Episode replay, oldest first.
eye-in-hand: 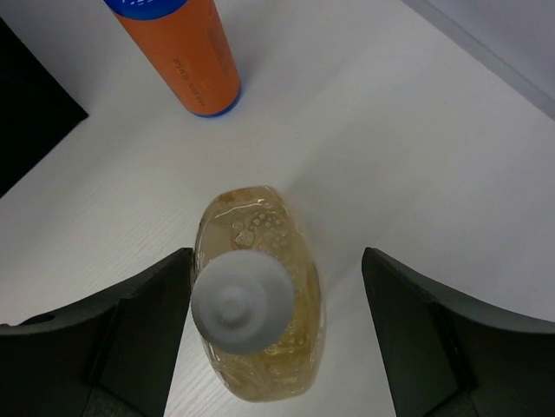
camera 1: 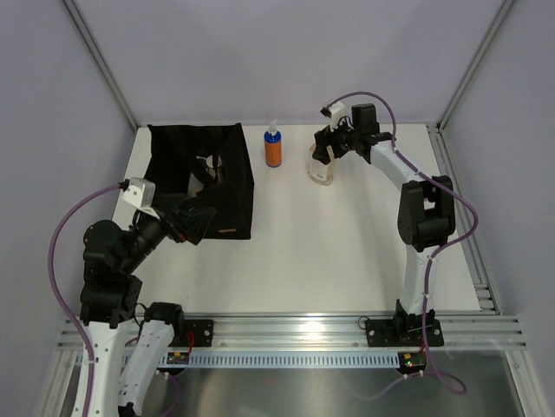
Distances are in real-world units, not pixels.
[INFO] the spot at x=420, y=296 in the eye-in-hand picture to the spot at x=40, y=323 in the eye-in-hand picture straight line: 90 mm
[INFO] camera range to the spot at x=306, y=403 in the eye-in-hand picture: 261 mm
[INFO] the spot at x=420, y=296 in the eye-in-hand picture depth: 89 mm
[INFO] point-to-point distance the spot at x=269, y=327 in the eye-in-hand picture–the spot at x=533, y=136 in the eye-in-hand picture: 296 mm
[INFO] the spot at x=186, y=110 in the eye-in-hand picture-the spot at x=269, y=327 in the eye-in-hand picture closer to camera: The spot at x=269, y=327 in the eye-in-hand picture
